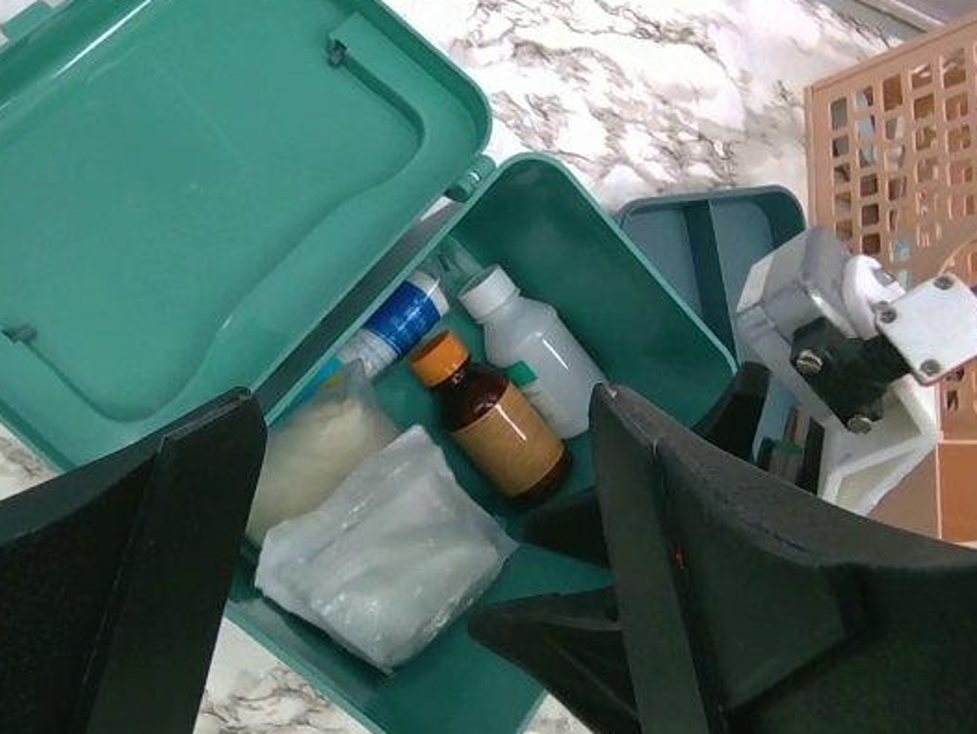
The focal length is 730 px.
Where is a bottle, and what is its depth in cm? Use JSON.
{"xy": [500, 437], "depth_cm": 37.1}
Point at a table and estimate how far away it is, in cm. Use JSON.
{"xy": [641, 43], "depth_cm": 48.9}
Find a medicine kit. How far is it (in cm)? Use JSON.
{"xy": [138, 171], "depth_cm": 29.0}
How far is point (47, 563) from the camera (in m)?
0.070
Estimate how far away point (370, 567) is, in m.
0.314
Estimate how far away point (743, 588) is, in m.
0.073
